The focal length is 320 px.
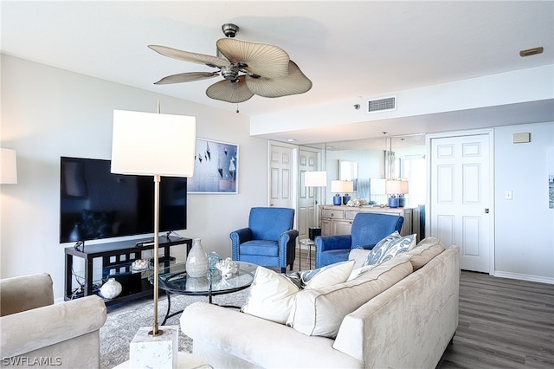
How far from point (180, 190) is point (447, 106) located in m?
3.28

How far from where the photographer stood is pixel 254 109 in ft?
16.3

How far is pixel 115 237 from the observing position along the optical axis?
11.5 feet

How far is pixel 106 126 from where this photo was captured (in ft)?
12.0

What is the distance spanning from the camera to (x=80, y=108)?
11.3 ft

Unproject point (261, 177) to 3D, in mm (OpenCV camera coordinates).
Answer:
(-270, -131, 5766)

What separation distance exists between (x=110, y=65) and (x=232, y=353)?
3.03 m

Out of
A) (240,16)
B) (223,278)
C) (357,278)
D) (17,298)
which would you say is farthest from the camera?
(223,278)

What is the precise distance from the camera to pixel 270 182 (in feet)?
19.5

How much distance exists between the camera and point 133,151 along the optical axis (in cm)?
125

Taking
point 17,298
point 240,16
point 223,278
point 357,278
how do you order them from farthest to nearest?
1. point 223,278
2. point 240,16
3. point 17,298
4. point 357,278

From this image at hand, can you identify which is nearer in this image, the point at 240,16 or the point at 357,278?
the point at 357,278

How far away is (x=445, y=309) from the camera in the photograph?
2.14 metres

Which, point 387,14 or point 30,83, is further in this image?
point 30,83

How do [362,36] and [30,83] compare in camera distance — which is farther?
[30,83]

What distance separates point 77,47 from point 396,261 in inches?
120

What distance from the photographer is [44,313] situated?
144 centimetres

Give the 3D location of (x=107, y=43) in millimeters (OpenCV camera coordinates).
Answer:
(-1429, -1187, 2734)

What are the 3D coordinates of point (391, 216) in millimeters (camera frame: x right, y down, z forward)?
(1392, 384, 3932)

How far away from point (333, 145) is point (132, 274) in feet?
14.6

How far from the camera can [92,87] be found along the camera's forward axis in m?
3.53

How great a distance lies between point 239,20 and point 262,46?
0.70m

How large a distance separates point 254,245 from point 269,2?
298 centimetres
